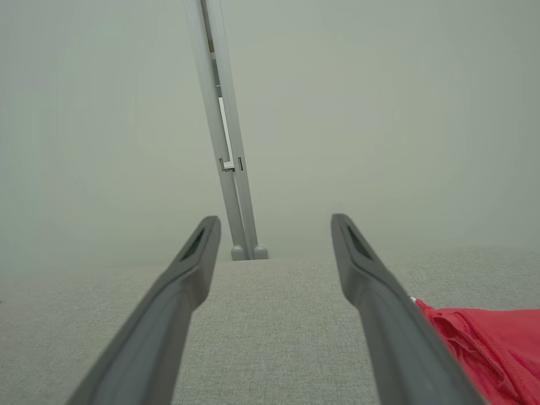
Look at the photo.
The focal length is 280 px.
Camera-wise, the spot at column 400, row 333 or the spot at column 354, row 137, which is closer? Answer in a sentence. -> Looking at the spot at column 400, row 333 and the spot at column 354, row 137, what sits nearer the lens is the spot at column 400, row 333.
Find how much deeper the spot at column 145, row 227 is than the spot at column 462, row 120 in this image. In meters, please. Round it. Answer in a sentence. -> The spot at column 145, row 227 is more remote from the camera than the spot at column 462, row 120 by 0.18 m.
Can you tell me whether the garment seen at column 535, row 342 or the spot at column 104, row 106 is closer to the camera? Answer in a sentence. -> Of the garment seen at column 535, row 342 and the spot at column 104, row 106, nearest the camera position is the garment seen at column 535, row 342.
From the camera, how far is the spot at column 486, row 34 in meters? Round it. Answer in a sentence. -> Relative to the camera, the spot at column 486, row 34 sits at a depth of 0.60 m.
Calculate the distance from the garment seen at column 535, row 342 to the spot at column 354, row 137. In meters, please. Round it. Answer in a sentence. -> The garment seen at column 535, row 342 and the spot at column 354, row 137 are 0.55 m apart.
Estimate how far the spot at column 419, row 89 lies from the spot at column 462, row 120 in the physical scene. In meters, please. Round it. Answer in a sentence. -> The straight-line distance between the spot at column 462, row 120 and the spot at column 419, row 89 is 0.13 m.
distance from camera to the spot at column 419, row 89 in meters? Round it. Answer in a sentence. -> The spot at column 419, row 89 has a depth from the camera of 0.64 m.
